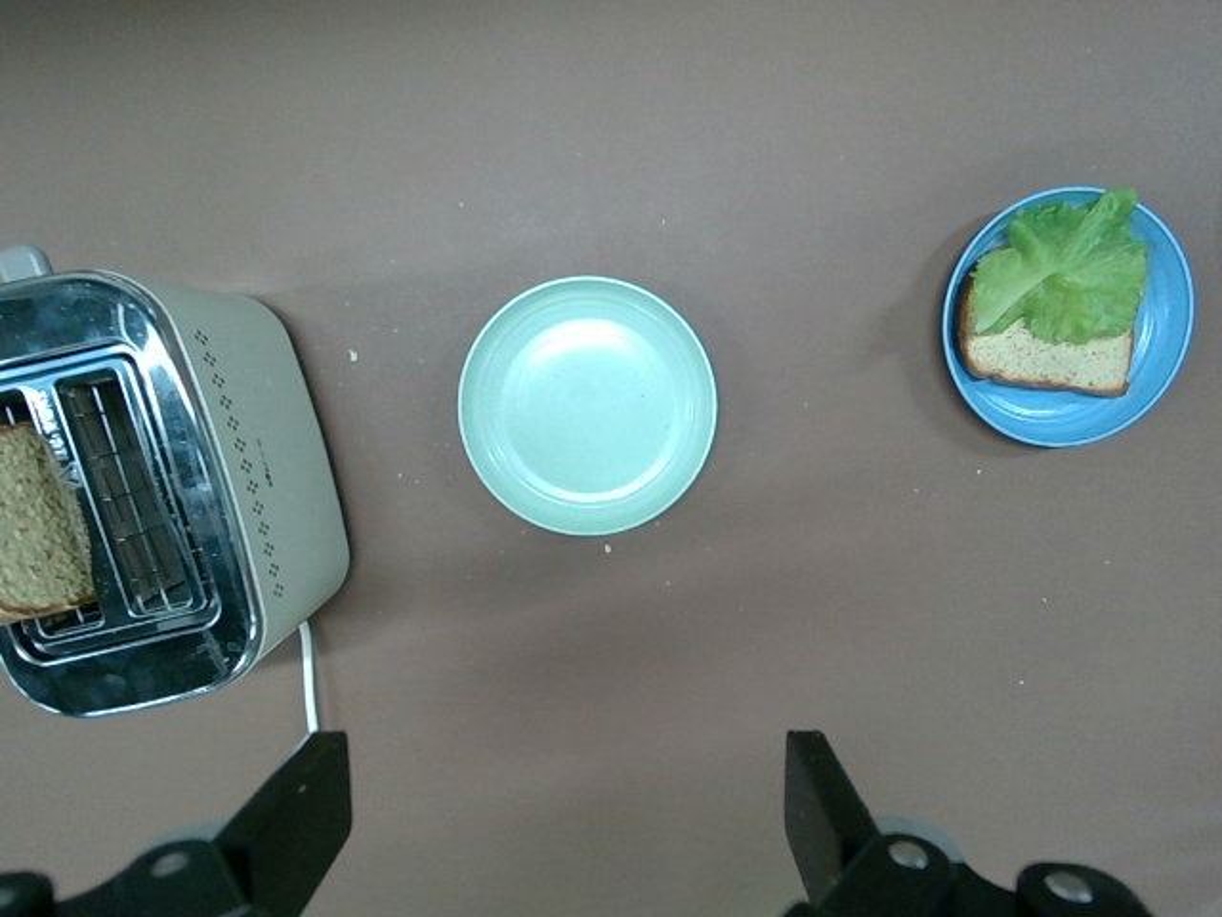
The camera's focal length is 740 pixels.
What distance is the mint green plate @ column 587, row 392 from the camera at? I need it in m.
0.582 m

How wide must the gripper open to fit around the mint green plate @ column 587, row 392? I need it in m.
0.197 m

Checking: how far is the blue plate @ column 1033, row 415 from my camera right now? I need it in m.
0.589 m

